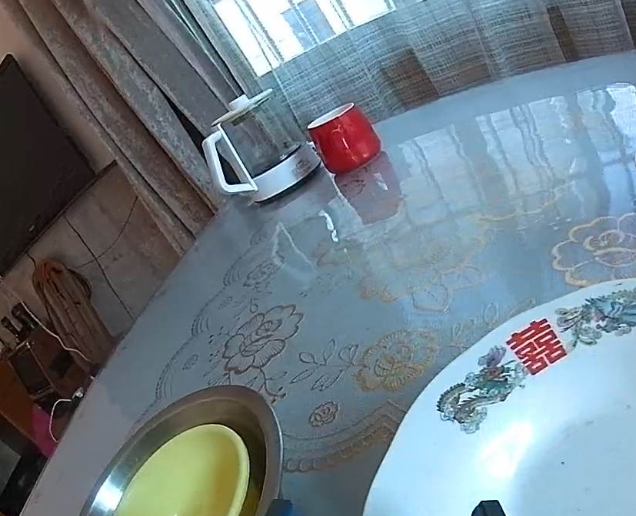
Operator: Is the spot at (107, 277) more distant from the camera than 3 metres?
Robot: No.
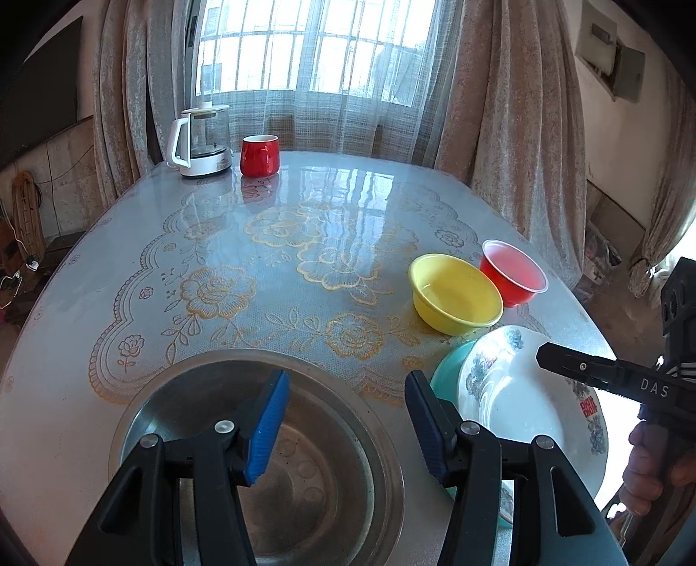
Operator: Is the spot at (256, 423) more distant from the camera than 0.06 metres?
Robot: Yes.
